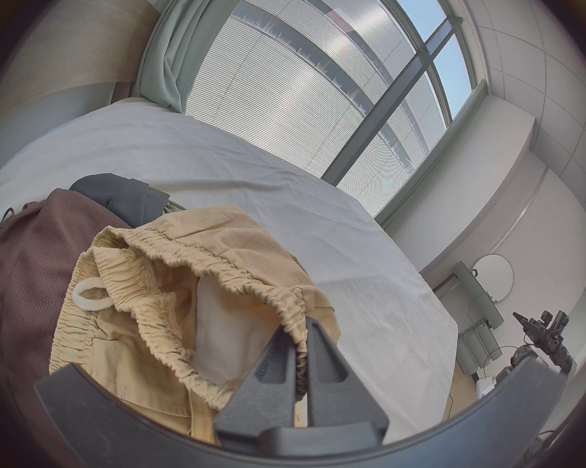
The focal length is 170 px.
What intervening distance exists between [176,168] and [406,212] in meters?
2.26

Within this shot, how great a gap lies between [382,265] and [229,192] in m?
0.62

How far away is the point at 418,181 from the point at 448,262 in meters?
1.25

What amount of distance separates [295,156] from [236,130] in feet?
1.63

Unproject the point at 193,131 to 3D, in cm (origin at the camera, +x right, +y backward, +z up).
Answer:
(-42.1, -56.2, 43.0)

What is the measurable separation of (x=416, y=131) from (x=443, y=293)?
2.11 metres

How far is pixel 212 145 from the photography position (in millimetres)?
556

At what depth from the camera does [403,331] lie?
363mm

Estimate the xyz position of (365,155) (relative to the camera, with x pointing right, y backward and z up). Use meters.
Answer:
(0.660, -1.356, 0.722)

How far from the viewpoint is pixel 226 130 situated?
0.90 metres

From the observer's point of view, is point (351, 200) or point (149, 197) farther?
point (351, 200)

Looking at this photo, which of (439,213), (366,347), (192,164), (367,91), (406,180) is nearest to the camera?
(366,347)

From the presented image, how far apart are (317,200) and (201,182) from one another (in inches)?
20.94

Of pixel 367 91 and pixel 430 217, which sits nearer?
pixel 367 91

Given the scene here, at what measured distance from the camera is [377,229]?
1.15 metres

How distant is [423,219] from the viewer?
5.431ft

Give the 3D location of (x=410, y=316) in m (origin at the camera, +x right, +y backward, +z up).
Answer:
(0.385, -0.436, -0.274)

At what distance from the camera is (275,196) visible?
52.3cm

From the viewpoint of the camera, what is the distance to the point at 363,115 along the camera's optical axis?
1.16 metres

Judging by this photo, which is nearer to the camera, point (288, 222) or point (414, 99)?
point (288, 222)

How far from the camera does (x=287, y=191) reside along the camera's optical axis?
621 millimetres

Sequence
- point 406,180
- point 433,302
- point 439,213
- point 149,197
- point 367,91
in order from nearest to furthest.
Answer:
point 149,197
point 433,302
point 367,91
point 439,213
point 406,180

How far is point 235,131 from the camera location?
3.089 feet
